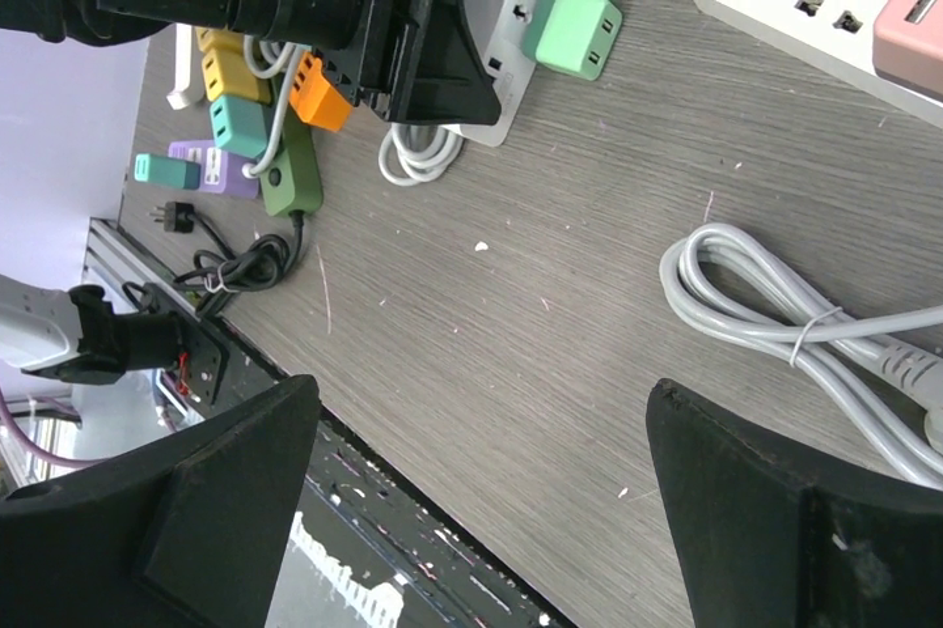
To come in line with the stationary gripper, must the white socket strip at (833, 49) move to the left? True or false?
True
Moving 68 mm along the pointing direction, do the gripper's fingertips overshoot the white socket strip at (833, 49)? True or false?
False
